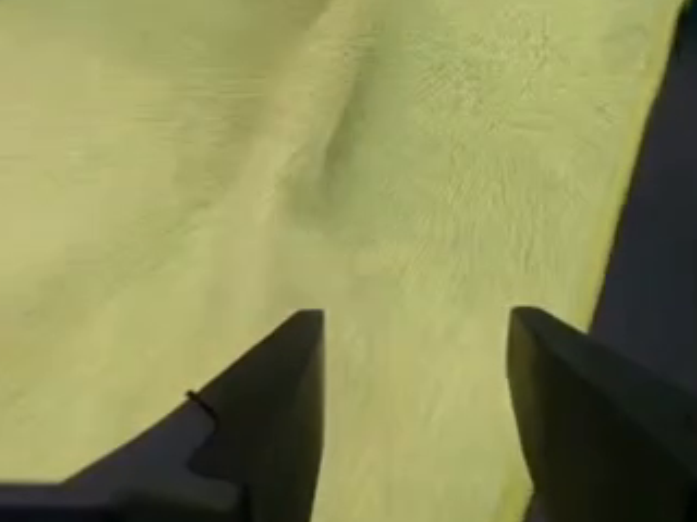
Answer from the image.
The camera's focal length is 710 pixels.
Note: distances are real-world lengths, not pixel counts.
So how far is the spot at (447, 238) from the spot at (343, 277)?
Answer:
Roughly 3.2 cm in a straight line.
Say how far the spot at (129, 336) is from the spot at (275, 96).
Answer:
Somewhere around 9.1 cm.
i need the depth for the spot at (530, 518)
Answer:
Maybe 16.4 cm.
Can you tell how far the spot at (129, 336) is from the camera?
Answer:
Roughly 19.7 cm from the viewpoint.
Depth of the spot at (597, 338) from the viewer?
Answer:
It's roughly 18.5 cm from the lens.
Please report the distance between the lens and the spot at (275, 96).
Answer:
Around 23.2 cm.
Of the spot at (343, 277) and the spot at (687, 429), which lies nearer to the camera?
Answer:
The spot at (687, 429).
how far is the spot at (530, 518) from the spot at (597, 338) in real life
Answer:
Looks like 5.0 cm.
